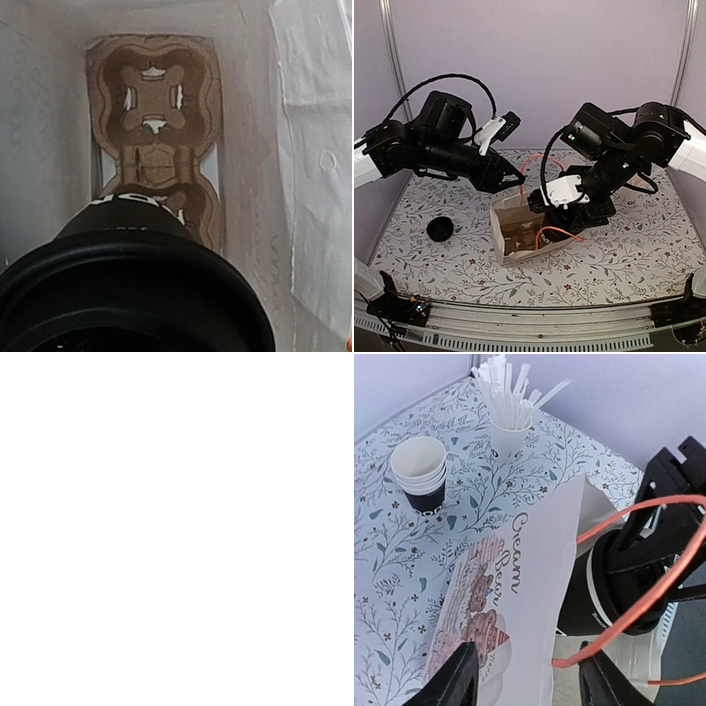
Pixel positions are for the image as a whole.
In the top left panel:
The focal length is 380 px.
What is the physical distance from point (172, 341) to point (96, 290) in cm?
2.0

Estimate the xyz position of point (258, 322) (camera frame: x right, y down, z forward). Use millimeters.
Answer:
(23, 38, 94)

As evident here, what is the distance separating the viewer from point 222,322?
0.09 m

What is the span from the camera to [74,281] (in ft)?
0.27

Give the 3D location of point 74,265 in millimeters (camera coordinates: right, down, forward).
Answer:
(-23, 21, 84)

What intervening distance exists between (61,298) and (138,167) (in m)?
0.24

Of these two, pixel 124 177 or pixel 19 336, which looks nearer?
pixel 19 336

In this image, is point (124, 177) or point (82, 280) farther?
point (124, 177)

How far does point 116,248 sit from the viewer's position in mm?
84

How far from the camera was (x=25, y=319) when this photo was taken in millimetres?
76

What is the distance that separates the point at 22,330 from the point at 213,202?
0.855 feet

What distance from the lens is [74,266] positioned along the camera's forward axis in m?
0.09

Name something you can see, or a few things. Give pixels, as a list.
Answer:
- paper bag (24, 71)
- cardboard carrier (151, 116)

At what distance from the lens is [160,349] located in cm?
8.0

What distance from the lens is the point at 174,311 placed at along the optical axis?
78 mm

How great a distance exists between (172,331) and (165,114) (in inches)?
10.21

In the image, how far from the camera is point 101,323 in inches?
2.92

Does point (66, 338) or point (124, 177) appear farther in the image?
point (124, 177)
